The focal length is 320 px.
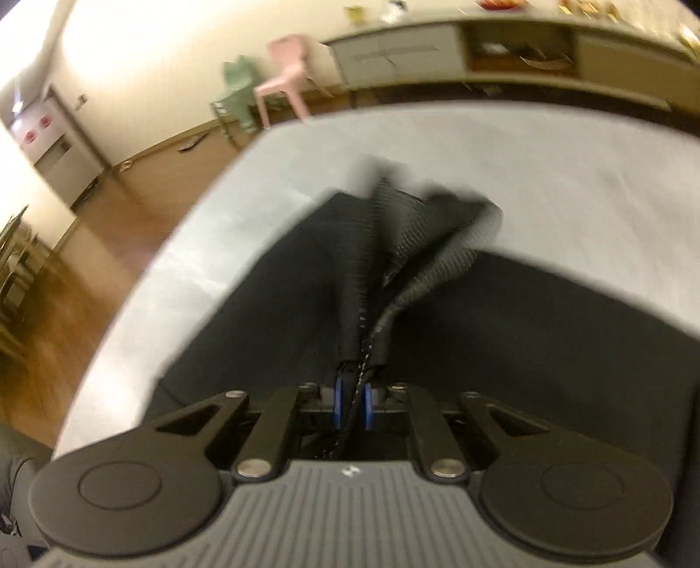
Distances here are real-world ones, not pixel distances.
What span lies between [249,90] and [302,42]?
0.516m

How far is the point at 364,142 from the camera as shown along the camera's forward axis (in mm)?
295

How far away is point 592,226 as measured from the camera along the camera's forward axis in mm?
160

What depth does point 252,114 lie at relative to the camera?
79.81 inches

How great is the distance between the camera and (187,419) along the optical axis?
7.0 centimetres

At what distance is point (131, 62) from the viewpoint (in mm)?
2047

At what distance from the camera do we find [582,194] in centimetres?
17.5

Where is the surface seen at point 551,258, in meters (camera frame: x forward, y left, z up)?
(0.159, -0.111, 0.022)

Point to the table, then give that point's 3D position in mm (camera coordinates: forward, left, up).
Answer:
[568,166], at (193, -162, 98)

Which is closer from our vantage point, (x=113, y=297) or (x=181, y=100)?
(x=113, y=297)

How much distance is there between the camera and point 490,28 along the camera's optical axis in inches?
40.32

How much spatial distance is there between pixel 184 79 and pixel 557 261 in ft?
10.238

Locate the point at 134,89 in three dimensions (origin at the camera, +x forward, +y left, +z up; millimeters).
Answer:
(2358, 2175, 2123)

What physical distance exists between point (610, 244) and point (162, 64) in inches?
129.77

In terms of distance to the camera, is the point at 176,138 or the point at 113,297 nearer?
the point at 113,297

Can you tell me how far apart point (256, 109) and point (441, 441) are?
246.8cm

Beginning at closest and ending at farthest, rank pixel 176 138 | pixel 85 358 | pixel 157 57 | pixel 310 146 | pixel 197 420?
1. pixel 197 420
2. pixel 310 146
3. pixel 85 358
4. pixel 157 57
5. pixel 176 138

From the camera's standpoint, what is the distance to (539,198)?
186 mm
